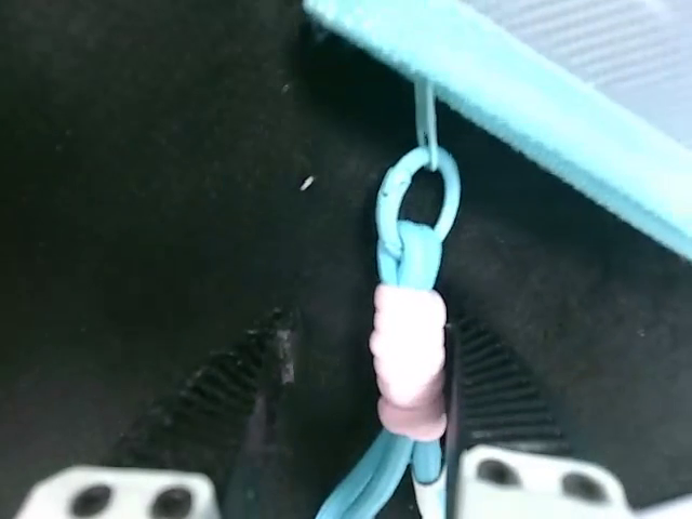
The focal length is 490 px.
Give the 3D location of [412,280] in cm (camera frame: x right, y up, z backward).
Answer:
(1.5, -0.5, -10.3)

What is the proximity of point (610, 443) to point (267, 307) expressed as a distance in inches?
4.20

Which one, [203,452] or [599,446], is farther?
[599,446]

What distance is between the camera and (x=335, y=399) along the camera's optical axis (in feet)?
0.452

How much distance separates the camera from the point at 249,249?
0.392 feet

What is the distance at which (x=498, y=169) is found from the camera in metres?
0.112

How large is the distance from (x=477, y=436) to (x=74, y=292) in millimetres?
101

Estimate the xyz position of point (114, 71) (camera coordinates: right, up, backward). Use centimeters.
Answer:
(-4.7, 3.8, -10.3)

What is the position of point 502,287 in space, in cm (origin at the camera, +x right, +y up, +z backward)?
(4.1, -0.8, -12.3)

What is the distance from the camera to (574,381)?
13.4cm

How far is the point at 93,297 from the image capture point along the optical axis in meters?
0.124

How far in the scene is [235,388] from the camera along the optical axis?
0.323 ft

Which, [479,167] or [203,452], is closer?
[203,452]

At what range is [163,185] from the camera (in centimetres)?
11.3

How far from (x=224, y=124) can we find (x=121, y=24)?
0.088 feet

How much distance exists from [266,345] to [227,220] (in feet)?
0.102

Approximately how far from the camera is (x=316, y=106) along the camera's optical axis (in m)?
0.106

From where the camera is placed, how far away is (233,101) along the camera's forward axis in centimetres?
10.4

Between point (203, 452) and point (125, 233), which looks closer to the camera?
point (203, 452)

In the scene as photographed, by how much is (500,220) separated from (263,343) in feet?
0.204

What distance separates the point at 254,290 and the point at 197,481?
5.4 cm
